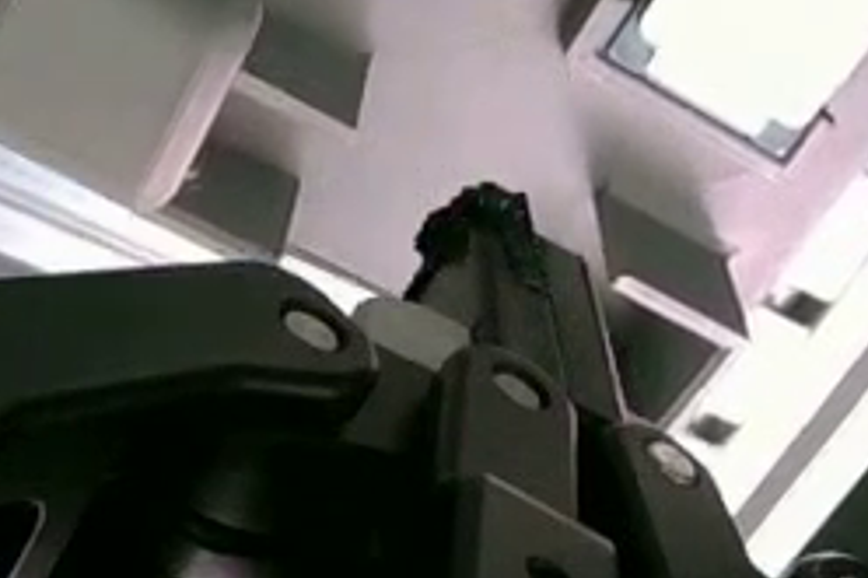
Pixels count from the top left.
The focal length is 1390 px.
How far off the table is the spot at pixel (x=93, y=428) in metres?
Measured up from the table, the spot at pixel (x=93, y=428) is at 0.212 m.

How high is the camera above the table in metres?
The camera is 0.292 m above the table.

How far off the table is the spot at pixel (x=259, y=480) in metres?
The spot at pixel (x=259, y=480) is 0.200 m above the table.

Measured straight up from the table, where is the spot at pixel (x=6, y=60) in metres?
The spot at pixel (x=6, y=60) is 0.142 m above the table.

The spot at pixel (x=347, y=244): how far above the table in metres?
Measured up from the table, the spot at pixel (x=347, y=244) is at 0.000 m.

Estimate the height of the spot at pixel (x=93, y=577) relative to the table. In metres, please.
The spot at pixel (x=93, y=577) is 0.206 m above the table.

